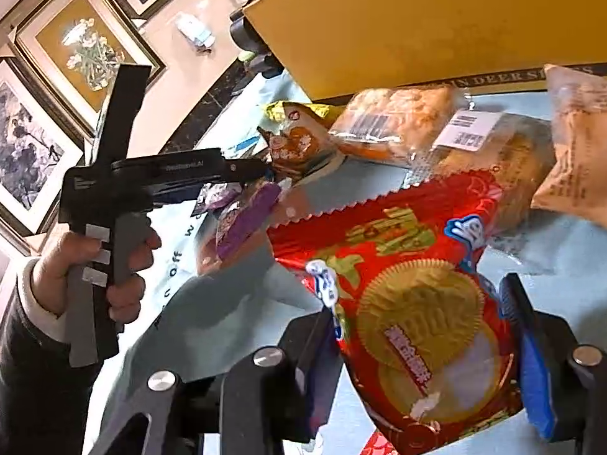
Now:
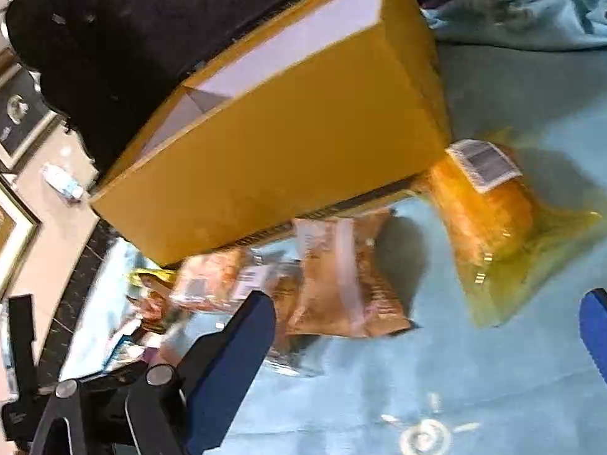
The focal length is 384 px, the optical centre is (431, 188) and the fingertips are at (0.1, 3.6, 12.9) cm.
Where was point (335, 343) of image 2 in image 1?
[578, 234]
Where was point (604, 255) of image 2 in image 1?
out of view
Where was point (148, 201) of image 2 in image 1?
[329, 12]
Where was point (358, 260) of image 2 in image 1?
out of view
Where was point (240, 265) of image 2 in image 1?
[443, 108]
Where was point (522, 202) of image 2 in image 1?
out of view
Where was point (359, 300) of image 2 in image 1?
out of view
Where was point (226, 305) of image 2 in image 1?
[417, 152]
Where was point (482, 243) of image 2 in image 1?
out of view
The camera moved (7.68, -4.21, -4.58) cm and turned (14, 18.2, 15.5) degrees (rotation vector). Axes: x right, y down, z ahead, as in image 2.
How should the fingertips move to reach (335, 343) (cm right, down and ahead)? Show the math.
Match in image 1: (578, 234)
Lens distortion: too large to triangulate
Estimated depth ≈ 20.4 cm
Right of the camera ≈ -5.6 cm
Down from the camera ≈ 9.0 cm
Offset = (right, down, depth) - fingertips = (-5.6, 9.0, 20.4) - (0.1, 3.6, 12.9) = (-5.7, 5.4, 7.5) cm
Is that point where the fingertips would close? no
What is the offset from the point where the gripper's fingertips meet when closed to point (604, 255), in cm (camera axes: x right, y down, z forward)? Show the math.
Match in image 1: out of view, so can't triangulate
Estimated depth ≈ 17.4 cm
Right of the camera ≈ 8.5 cm
Down from the camera ≈ 3.3 cm
Offset = (right, down, depth) - fingertips = (8.5, 3.3, 17.4) - (0.1, 3.6, 12.9) = (8.4, -0.3, 4.5) cm
Is that point where the fingertips would close? no
